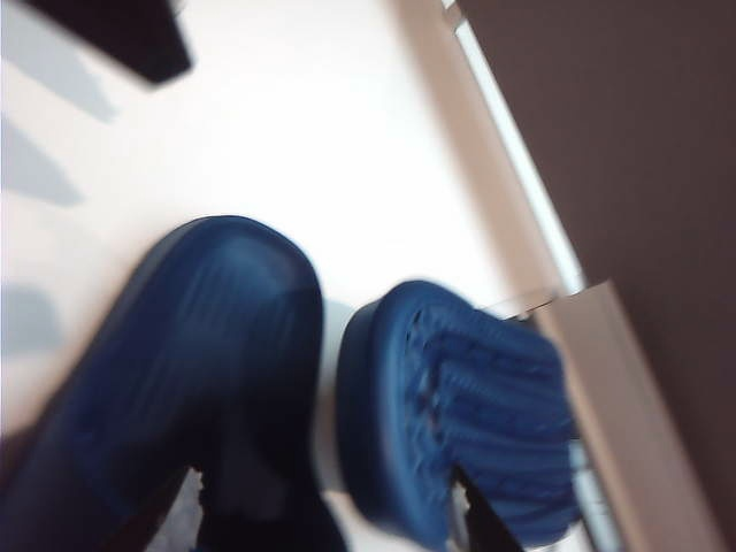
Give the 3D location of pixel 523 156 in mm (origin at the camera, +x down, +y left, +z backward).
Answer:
(-120, -153, -538)

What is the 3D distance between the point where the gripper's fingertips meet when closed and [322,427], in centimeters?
17.4

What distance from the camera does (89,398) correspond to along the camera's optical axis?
0.572ft

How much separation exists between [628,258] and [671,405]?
0.434 ft

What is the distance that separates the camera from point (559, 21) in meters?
0.471

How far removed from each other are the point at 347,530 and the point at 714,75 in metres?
0.411

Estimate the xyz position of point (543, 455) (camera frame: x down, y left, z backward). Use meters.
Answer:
(0.086, -0.080, -0.247)

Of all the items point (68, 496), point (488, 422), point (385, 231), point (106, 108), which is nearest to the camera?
point (68, 496)

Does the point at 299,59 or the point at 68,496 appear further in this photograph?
the point at 299,59

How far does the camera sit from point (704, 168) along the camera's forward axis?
1.350ft

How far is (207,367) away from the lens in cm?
21.1

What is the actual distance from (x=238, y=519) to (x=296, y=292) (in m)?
0.101

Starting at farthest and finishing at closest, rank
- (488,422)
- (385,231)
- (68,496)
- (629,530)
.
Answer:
1. (629,530)
2. (385,231)
3. (488,422)
4. (68,496)

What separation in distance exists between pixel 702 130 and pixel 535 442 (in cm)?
31.0

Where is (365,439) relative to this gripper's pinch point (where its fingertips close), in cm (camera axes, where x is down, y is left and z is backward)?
(1.3, -0.6, -6.3)

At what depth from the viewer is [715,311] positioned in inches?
16.58

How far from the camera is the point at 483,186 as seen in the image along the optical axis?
0.487 m

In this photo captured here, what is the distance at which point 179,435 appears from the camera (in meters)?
0.193

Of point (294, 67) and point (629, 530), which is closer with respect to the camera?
point (294, 67)

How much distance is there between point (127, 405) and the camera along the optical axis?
182mm

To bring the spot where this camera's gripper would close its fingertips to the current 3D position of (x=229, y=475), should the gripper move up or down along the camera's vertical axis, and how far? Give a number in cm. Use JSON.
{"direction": "down", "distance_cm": 4.1}

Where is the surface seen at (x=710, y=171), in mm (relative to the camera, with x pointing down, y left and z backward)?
(-80, -262, -409)

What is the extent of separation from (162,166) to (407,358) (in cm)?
17.1

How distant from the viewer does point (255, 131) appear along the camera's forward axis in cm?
31.6

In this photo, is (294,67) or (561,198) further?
(561,198)

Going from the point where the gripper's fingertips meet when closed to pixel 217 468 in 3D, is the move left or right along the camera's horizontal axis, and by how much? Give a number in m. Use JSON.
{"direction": "left", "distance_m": 0.051}

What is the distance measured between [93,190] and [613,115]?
408mm
